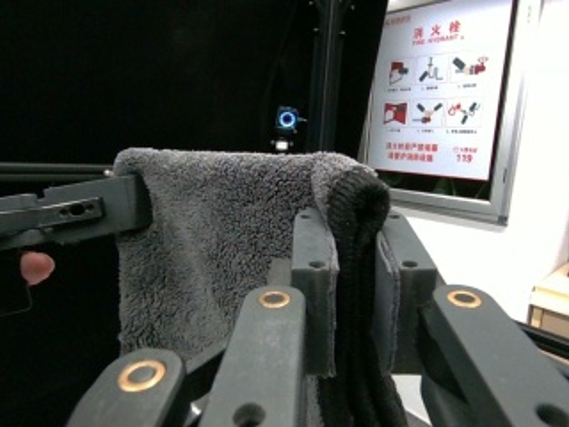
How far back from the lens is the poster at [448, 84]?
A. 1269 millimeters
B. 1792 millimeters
A. 1269 millimeters
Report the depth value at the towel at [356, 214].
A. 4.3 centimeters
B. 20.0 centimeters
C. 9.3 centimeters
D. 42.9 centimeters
C. 9.3 centimeters
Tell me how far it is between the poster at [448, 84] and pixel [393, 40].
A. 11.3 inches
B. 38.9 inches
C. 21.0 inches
A. 11.3 inches
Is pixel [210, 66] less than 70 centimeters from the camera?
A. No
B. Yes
A. No
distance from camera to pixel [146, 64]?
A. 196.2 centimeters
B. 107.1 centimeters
B. 107.1 centimeters
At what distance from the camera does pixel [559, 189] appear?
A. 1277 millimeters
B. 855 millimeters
A. 1277 millimeters
